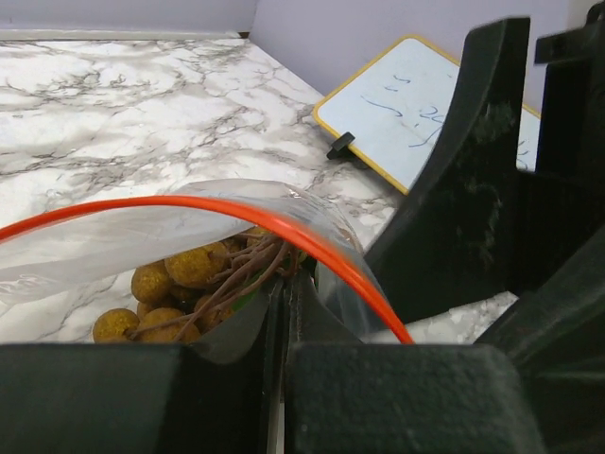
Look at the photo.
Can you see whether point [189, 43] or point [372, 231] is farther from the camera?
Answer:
Point [189, 43]
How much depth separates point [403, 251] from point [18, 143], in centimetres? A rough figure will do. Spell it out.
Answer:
Nineteen centimetres
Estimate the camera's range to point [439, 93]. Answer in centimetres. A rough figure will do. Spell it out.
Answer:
Fifty centimetres
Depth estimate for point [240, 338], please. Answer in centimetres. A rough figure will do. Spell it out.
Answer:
Eight centimetres
